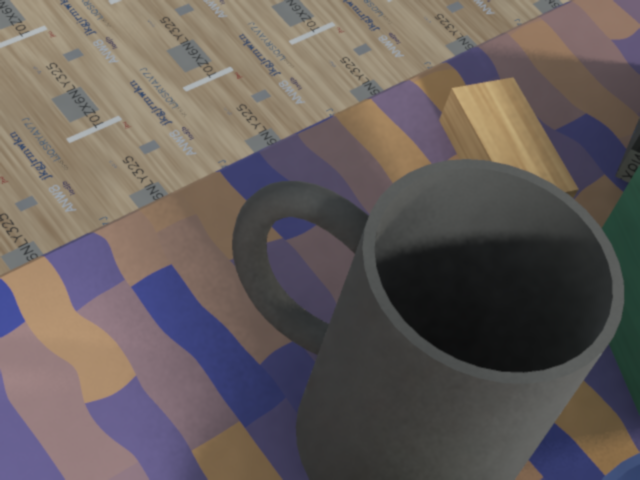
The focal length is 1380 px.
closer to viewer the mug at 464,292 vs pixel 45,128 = The mug at 464,292.
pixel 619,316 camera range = 34.2 cm.
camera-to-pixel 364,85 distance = 173.1 cm.
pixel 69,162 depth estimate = 157.3 cm.
